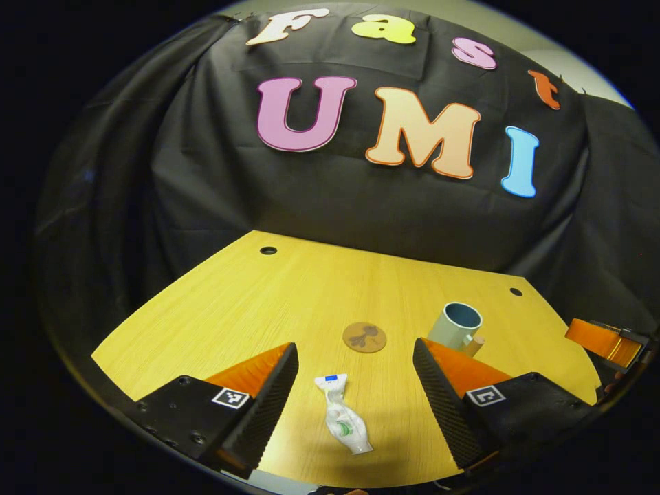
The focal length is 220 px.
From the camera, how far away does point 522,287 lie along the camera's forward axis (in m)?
0.538

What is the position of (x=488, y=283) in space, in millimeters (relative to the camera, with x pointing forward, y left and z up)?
(560, -500, -131)

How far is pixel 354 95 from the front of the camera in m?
0.487

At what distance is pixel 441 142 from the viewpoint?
50.3 cm

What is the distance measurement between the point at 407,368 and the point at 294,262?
40.2cm

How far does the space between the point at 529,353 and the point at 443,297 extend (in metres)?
0.283

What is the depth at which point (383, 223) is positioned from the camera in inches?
25.53

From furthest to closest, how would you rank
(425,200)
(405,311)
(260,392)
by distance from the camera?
(425,200) > (405,311) > (260,392)

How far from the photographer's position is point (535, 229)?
1.727 feet

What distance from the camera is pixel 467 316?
0.297 metres

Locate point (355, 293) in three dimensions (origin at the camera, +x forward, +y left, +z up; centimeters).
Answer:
(47.6, -5.4, -11.7)

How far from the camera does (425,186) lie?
57.6cm

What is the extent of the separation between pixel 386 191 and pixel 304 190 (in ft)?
0.802

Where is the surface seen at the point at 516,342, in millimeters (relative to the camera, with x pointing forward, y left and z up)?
(321, -418, -249)

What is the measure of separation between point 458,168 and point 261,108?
0.632 metres

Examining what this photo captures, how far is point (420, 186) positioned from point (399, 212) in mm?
108

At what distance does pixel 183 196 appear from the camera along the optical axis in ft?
2.162

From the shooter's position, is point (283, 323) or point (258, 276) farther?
point (258, 276)

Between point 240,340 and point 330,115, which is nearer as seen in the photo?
point 240,340

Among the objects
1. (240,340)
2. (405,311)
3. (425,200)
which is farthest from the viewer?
(425,200)

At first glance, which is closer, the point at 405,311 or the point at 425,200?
the point at 405,311

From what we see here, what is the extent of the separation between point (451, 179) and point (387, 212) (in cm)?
22.8

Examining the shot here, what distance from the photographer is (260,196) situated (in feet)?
2.223
